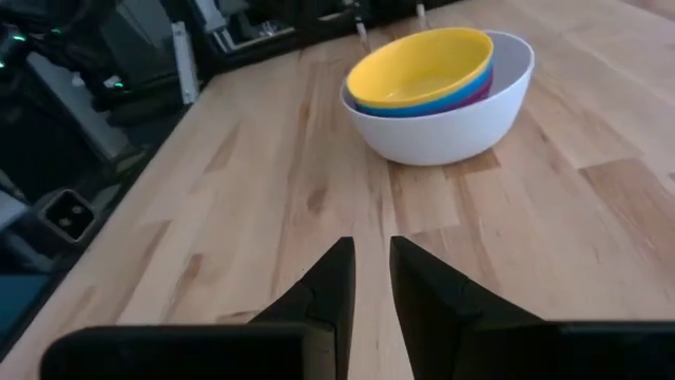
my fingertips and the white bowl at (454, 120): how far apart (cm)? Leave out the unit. 17.3
